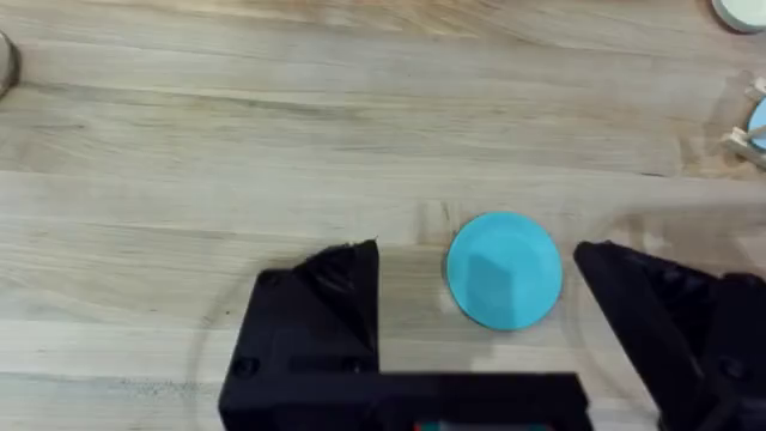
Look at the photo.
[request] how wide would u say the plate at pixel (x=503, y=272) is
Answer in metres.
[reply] Probably around 0.117 m.
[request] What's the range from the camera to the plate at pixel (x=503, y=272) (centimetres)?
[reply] Looks like 43.1 cm.
